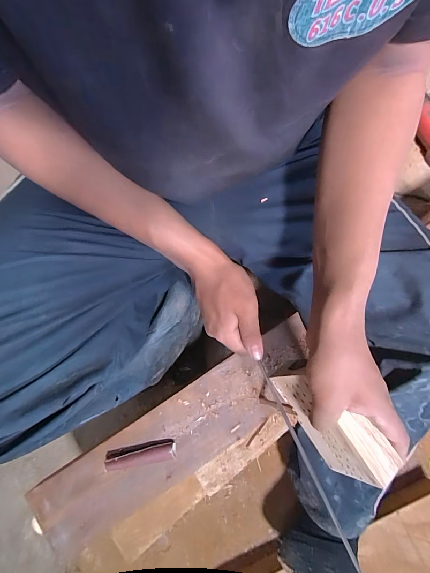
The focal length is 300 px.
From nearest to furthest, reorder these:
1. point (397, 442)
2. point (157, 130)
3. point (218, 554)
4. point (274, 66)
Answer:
point (274, 66) → point (157, 130) → point (397, 442) → point (218, 554)

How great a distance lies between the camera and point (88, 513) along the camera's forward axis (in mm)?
435

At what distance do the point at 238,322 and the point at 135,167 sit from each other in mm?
192

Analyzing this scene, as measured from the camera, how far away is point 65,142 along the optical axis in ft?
0.916

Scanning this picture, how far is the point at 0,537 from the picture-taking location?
1.902 feet

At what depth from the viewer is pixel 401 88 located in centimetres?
27.1

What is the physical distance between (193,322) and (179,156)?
347mm

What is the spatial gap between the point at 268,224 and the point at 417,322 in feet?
0.740

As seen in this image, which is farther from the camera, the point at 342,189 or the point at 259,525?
the point at 259,525

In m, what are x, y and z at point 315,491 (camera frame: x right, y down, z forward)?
(0.163, 0.334, 0.497)

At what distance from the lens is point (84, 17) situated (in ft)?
0.546

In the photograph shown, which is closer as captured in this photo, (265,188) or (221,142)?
(221,142)

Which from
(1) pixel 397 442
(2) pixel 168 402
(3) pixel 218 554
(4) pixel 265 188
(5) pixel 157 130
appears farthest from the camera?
(3) pixel 218 554

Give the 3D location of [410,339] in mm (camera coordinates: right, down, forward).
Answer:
(256, 70, 399)

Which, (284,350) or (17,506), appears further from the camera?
(17,506)

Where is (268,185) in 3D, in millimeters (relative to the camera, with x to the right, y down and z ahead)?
(70, -135, 402)

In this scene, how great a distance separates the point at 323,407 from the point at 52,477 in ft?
1.363

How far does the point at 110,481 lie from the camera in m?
0.446

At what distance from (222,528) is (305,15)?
2.500 ft

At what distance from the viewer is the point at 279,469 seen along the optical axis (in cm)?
61.8

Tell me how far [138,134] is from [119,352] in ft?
0.747

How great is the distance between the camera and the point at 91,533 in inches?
16.87

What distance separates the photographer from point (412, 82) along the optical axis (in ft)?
0.885
